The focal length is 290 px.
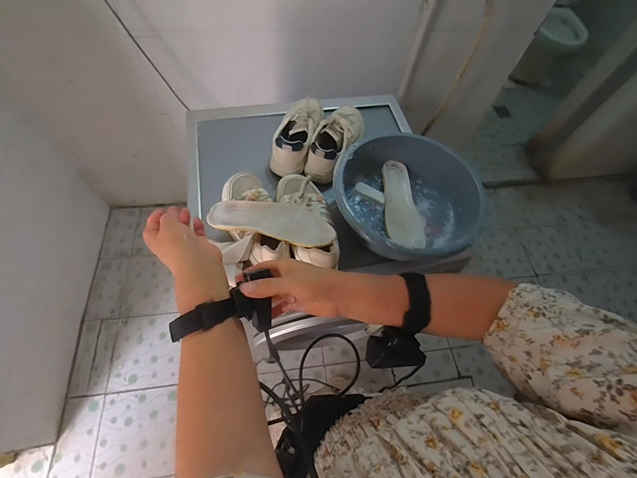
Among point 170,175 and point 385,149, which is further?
point 170,175

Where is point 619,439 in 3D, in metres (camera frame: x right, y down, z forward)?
(0.188, 0.126, 0.181)

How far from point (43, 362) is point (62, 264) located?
383 mm

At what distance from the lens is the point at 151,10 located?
858 millimetres

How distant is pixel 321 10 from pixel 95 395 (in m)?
1.666

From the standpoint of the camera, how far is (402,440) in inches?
10.29

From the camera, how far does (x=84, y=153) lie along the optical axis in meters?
1.251

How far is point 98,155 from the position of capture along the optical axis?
4.205 ft

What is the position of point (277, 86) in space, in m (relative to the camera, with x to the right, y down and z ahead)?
(-0.158, -0.584, 1.112)

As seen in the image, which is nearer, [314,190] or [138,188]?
[314,190]

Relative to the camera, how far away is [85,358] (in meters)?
1.217

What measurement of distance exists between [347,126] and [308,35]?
1.890ft

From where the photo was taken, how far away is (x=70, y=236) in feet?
4.182

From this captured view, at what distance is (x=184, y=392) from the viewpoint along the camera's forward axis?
0.930 ft

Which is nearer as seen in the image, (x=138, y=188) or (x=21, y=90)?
(x=21, y=90)

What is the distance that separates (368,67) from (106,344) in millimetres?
1576

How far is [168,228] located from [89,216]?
4.433 ft

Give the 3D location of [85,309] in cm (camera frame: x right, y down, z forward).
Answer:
(-104.2, 31.6, 129.5)

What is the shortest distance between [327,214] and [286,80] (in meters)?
0.759

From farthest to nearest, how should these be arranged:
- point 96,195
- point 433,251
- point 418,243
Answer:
point 96,195, point 418,243, point 433,251

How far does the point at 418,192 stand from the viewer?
672 mm

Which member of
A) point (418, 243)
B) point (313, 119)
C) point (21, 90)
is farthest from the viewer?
point (21, 90)

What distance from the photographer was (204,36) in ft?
3.124
